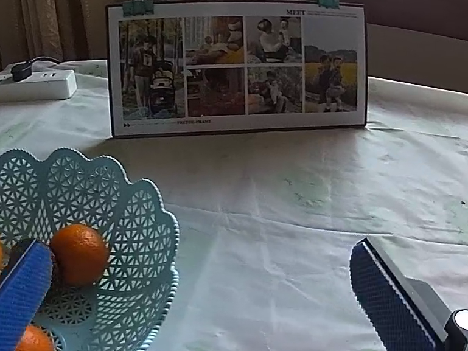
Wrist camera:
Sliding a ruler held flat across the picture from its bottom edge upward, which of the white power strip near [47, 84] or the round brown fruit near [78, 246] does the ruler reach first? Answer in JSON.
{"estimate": "the round brown fruit"}
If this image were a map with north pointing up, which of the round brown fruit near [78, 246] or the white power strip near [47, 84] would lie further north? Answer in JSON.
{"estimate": "the white power strip"}
